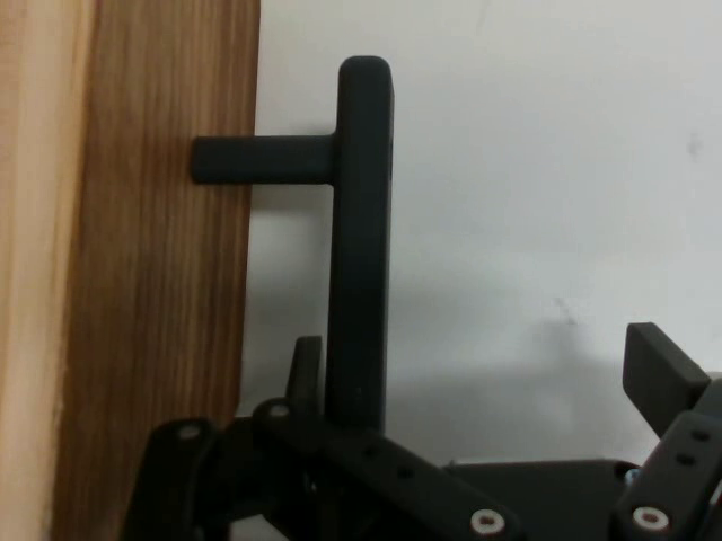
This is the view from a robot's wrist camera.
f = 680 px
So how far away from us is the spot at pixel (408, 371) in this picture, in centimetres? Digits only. 22.0
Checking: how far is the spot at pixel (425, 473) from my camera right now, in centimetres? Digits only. 10.6
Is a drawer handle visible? Yep
